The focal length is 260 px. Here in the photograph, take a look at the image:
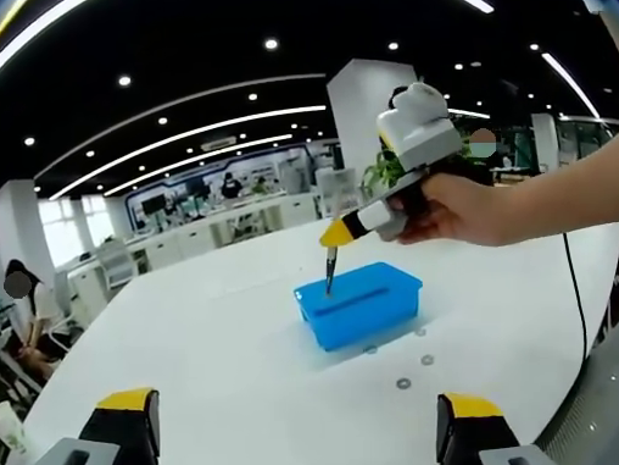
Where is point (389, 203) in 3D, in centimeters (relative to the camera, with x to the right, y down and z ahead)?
(7.1, -2.7, 22.3)

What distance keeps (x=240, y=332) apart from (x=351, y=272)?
0.214 m

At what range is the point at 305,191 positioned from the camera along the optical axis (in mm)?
3538

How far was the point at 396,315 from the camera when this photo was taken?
0.334 metres

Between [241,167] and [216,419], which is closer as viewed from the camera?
[216,419]

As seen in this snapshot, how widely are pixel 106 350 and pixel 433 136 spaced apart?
0.667 meters

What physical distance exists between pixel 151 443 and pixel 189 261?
1043 mm

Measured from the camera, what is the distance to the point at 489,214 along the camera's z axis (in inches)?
7.08

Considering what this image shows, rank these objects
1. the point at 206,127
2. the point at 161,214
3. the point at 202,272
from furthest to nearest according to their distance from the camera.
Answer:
the point at 161,214
the point at 206,127
the point at 202,272

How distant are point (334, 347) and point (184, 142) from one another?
547.7cm

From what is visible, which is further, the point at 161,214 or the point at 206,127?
the point at 161,214

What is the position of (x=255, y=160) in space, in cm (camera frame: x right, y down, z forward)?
(-113.8, -156.3, 529.1)

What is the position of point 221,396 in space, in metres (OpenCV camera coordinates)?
(-0.109, 0.197, 0.255)

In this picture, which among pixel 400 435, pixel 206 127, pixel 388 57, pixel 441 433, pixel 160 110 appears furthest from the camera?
pixel 206 127

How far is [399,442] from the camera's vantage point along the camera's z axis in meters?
0.159

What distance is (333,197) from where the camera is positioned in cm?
294.5

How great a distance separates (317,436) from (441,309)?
263 mm

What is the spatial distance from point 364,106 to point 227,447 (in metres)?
3.602

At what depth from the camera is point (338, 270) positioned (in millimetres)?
583

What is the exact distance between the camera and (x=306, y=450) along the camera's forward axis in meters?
0.169

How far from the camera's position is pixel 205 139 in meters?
4.892

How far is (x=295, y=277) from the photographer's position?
590 mm
